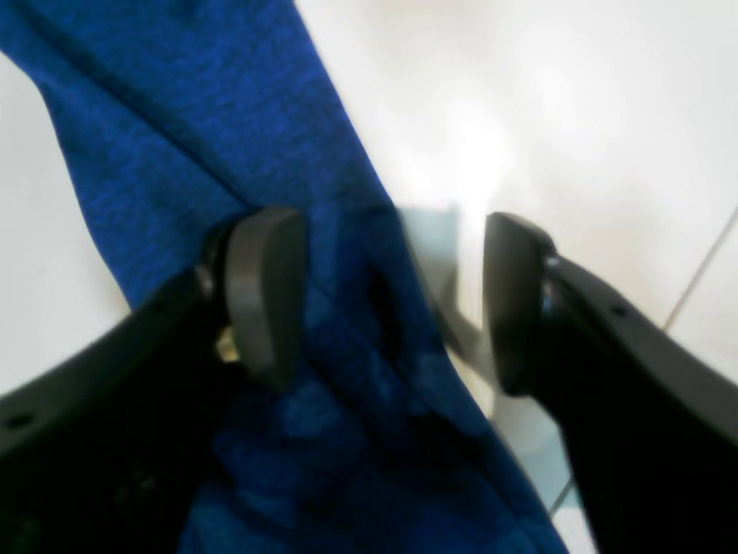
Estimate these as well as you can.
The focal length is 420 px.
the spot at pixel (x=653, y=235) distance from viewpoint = 10.8cm
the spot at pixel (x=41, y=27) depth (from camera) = 11.8cm
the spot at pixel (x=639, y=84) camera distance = 10.1cm
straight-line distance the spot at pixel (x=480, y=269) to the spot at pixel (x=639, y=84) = 6.0cm
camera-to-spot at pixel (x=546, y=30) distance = 10.3cm
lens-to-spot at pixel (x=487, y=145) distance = 11.1cm
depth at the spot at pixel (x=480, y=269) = 11.7cm
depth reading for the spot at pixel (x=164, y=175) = 11.2cm
